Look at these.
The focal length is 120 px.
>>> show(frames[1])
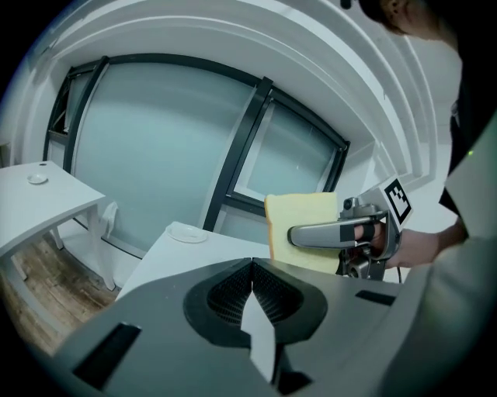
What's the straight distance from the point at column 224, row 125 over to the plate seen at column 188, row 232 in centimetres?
70.4 cm

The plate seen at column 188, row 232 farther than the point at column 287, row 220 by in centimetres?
33.3 cm

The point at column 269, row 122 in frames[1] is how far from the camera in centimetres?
75.6 cm

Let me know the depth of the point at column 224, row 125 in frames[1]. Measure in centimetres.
71.7 cm

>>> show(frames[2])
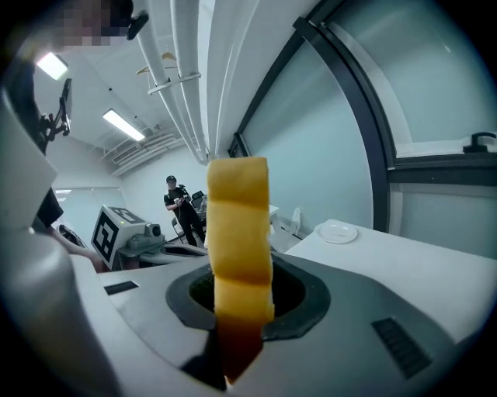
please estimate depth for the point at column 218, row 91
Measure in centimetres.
94.1 cm

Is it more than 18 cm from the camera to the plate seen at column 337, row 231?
yes

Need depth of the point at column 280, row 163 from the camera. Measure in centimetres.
123.0 cm

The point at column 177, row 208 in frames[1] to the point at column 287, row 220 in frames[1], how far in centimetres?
88.5 cm

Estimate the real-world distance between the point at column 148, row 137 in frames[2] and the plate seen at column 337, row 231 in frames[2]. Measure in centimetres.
406.0 cm

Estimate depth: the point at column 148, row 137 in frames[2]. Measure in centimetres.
238.1 cm

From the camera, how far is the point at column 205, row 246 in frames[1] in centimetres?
45.1 cm

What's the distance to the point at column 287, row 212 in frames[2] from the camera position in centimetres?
158.2 cm

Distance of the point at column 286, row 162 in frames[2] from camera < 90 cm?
no

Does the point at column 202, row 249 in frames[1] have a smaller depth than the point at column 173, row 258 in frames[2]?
no

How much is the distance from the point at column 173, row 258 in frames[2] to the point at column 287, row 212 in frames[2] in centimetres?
159.7 cm

